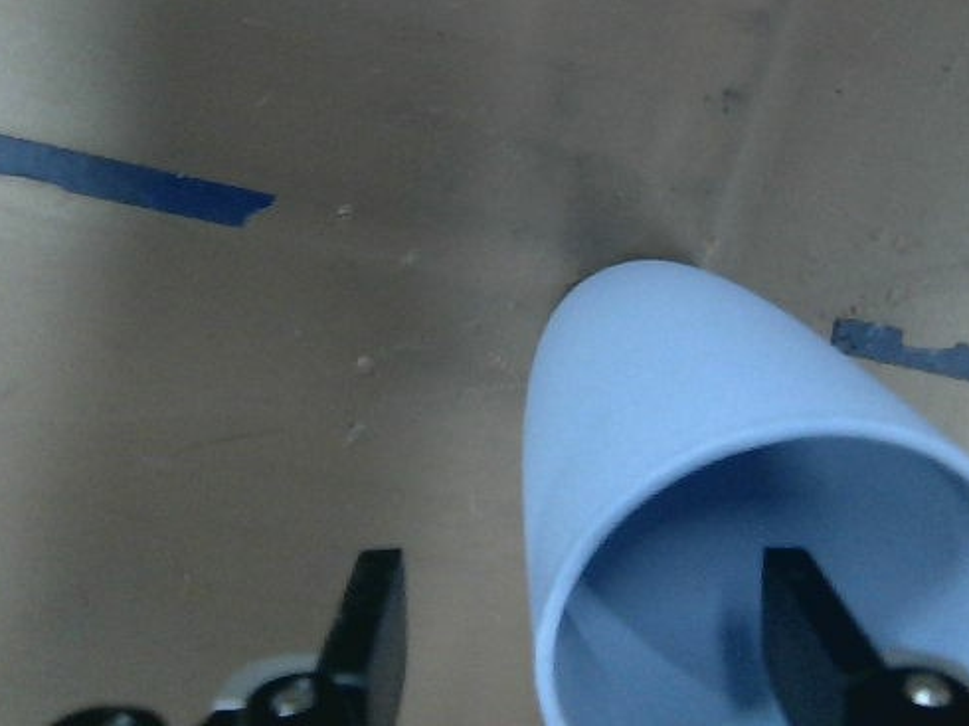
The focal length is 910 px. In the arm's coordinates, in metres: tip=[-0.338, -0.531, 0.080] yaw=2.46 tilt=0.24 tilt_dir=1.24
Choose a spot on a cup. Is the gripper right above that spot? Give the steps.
Cup: at (703, 434)
Spot straight below the gripper: (542, 373)
Offset right in the image ≈ 0.012 m
Offset up in the image ≈ 0.041 m (measured in the arm's xy plane; from this camera angle, the point appears below the landing spot)
Image right, in the arm's axes = (cos(yaw), sin(yaw)) = (cos(2.46), sin(2.46)) = (-0.777, 0.630)
Image up, in the arm's axes = (-sin(yaw), cos(yaw)) = (-0.630, -0.777)
Move = offset right × image right + offset up × image up = 0.012 × (-0.777, 0.630) + 0.041 × (-0.630, -0.777) = (-0.035, -0.024) m
New position = tip + move = (-0.338, -0.531) + (-0.035, -0.024) = (-0.373, -0.555) m
Distance to move = √((-0.035)² + (-0.024)²) = 0.042 m
Lined up (within 0.02 m)? 0.042 ≥ 0.02, so no
